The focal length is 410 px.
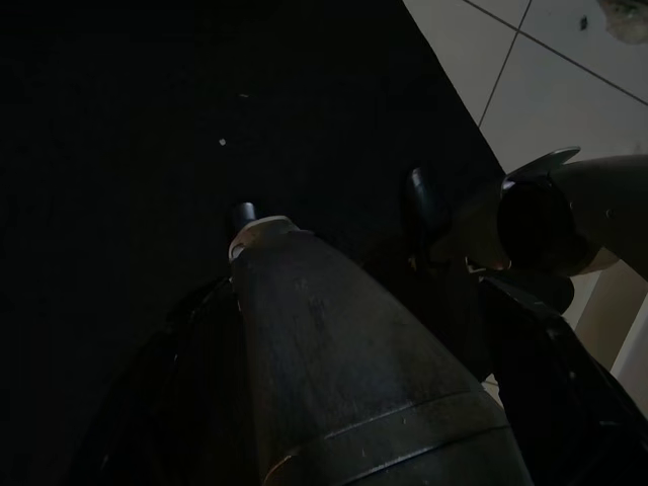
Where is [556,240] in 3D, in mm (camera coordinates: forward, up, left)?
(291, 4, -161)

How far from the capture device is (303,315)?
125 mm

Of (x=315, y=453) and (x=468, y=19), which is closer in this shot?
(x=315, y=453)

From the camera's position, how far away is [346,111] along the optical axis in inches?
22.84

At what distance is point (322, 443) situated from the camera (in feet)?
0.312

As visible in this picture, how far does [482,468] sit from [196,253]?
1.715 ft

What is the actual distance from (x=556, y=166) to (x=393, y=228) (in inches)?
12.99

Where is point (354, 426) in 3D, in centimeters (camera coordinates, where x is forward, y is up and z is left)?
(9.2, -4.0, -0.6)

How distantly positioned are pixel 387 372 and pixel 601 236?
214 mm

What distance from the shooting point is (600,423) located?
65 millimetres

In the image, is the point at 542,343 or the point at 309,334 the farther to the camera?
the point at 309,334

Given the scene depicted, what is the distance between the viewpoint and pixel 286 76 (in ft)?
1.829

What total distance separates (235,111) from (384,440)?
1.748 feet

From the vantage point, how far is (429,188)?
0.611 m

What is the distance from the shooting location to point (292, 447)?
0.320ft

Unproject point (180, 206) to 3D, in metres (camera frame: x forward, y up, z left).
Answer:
(0.550, 0.055, 0.201)

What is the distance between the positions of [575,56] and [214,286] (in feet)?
2.730

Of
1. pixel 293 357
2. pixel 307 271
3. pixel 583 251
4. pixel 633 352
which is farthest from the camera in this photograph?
pixel 633 352

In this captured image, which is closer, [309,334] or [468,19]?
[309,334]

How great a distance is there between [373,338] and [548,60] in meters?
0.764

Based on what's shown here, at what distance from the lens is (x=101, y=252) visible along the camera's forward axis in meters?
0.536

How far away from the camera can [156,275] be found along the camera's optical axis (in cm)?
55.2

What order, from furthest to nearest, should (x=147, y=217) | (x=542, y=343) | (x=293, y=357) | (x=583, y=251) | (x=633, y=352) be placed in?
1. (x=633, y=352)
2. (x=147, y=217)
3. (x=583, y=251)
4. (x=293, y=357)
5. (x=542, y=343)
